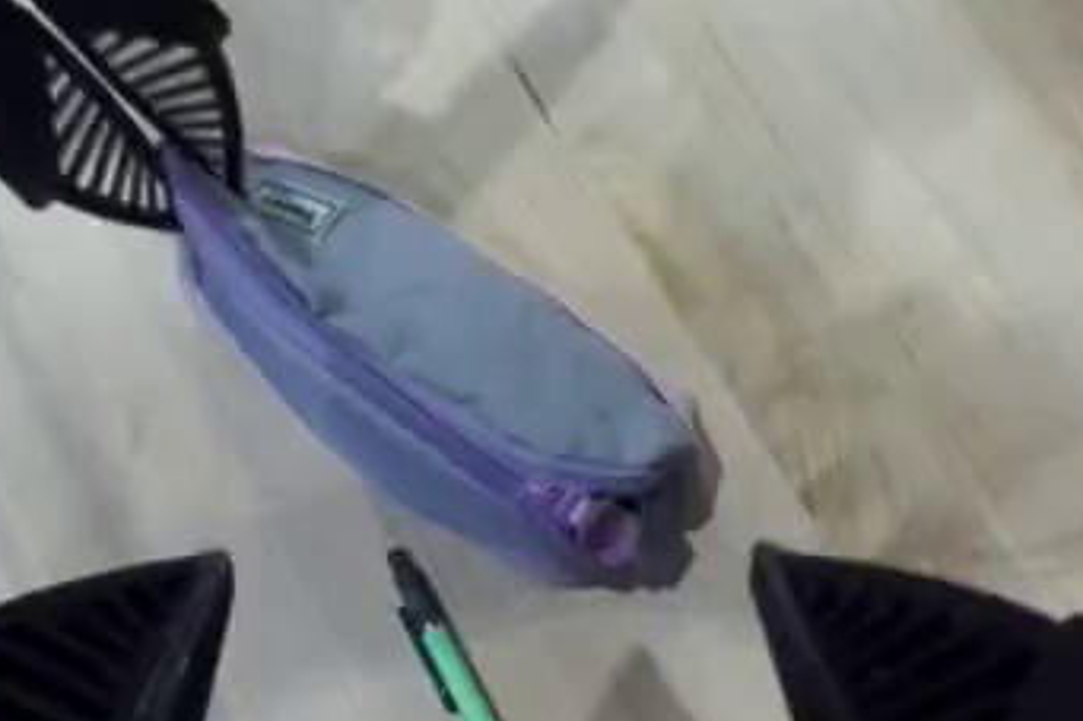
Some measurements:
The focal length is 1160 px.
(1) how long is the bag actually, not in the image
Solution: 21 cm
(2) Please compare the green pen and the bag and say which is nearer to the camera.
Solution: the bag
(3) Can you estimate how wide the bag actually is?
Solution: 8 cm
